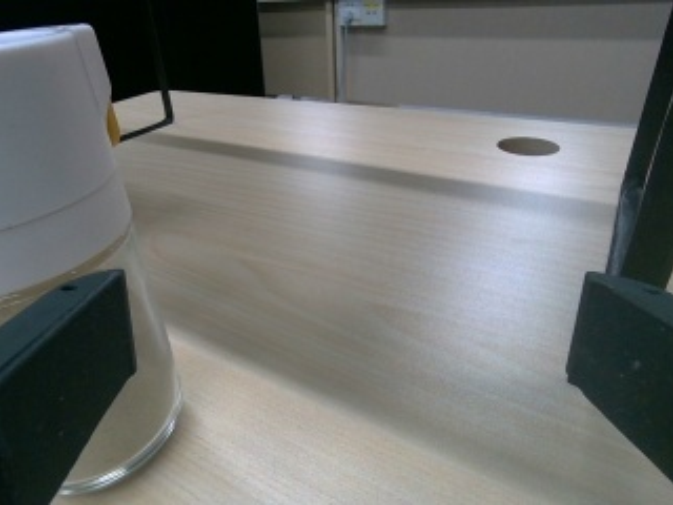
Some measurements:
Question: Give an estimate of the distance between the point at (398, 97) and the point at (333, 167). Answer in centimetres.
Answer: 137.5 cm.

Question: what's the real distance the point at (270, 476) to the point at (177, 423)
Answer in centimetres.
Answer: 4.6 cm.

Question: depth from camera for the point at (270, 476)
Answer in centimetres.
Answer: 16.7 cm.

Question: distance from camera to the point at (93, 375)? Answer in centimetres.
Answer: 7.9 cm.

